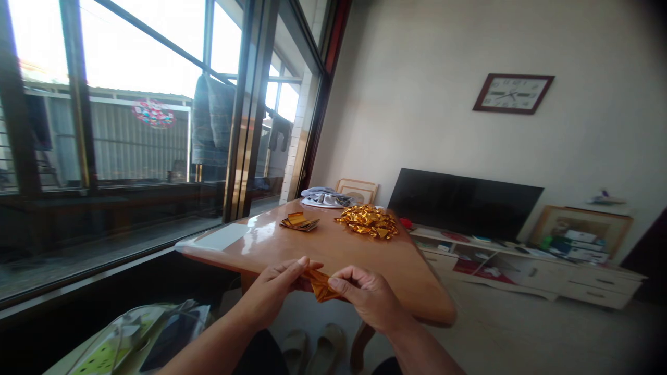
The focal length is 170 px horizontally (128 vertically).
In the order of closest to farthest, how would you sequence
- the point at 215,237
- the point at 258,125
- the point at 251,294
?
the point at 251,294
the point at 215,237
the point at 258,125

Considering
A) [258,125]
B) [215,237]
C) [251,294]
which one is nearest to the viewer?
[251,294]

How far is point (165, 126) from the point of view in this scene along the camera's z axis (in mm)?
1739

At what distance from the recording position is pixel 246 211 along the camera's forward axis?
3.716 ft

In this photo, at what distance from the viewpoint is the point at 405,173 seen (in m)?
5.396

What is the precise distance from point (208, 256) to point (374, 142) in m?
1.746

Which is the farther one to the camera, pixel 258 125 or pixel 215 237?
pixel 258 125

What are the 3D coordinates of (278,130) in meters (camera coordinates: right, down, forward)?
(-0.955, -1.404, 2.830)

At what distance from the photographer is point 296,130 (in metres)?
1.810

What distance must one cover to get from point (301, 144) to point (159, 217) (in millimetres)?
1852

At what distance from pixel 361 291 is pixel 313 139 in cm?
178.0

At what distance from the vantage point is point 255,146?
38.41 inches

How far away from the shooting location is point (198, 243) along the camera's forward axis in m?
0.557

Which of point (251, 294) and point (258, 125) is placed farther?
point (258, 125)

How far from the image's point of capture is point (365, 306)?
0.773ft

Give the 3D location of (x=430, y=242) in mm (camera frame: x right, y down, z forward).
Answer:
(961, 664, 1671)

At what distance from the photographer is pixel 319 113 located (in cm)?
160.3

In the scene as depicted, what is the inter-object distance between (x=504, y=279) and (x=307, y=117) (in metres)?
2.953

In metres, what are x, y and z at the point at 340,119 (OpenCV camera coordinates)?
(0.058, -1.078, 1.838)

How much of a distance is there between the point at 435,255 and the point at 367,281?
174.4 centimetres

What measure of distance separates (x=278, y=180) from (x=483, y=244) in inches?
99.90

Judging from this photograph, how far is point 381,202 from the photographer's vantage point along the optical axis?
1.863 m
